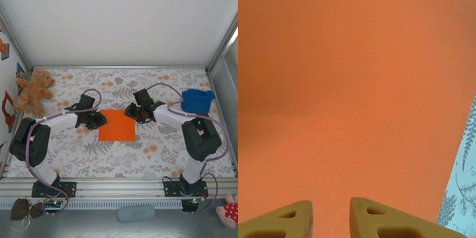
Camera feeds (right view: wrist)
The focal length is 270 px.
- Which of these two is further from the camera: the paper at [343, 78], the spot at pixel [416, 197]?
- the spot at pixel [416, 197]
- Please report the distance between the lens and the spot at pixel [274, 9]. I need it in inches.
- ~4.0 in
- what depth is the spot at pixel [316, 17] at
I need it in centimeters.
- ~11.4 cm
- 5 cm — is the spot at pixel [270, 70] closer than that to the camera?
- no
